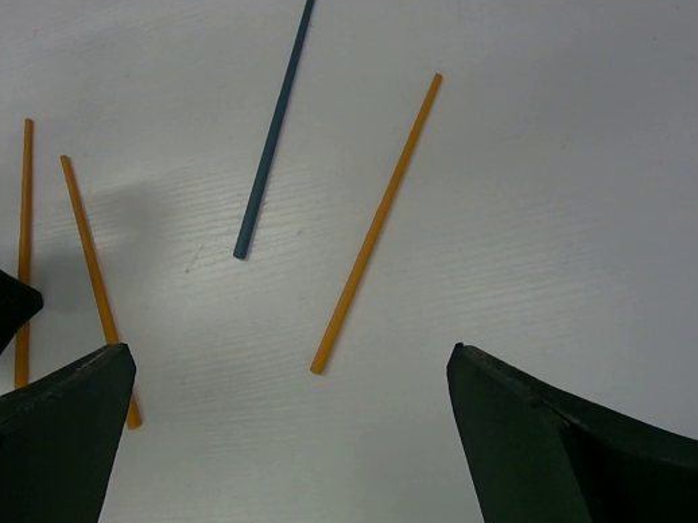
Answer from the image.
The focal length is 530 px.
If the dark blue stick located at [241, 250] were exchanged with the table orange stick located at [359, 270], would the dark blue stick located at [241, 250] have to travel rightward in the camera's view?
yes
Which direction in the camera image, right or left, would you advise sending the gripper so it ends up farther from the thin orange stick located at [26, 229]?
right
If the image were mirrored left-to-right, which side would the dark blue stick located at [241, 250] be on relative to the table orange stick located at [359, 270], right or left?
right
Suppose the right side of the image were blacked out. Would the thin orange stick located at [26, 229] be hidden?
no
